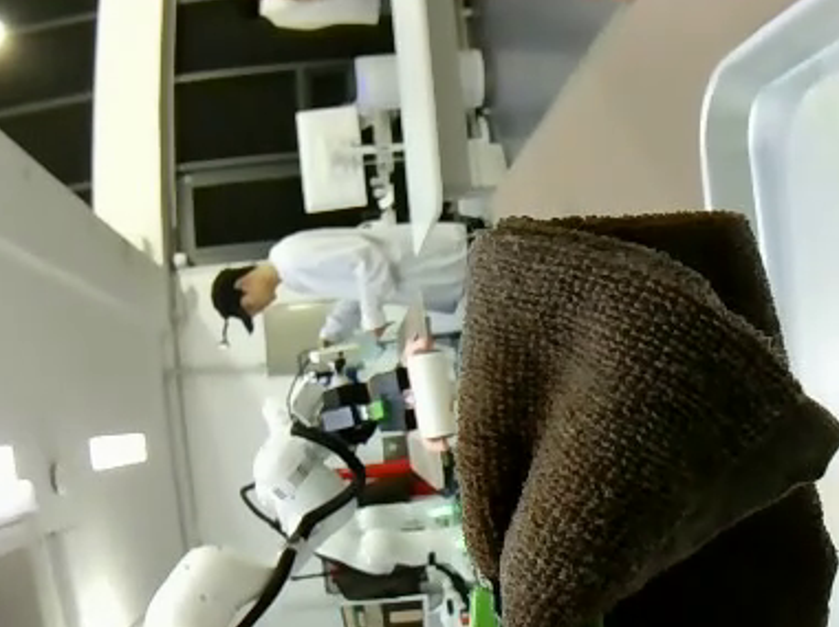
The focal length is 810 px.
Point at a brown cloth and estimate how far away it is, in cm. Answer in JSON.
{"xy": [646, 447], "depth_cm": 12.2}
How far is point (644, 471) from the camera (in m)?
0.122
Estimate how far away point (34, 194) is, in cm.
339.5
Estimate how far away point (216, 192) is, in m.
6.169
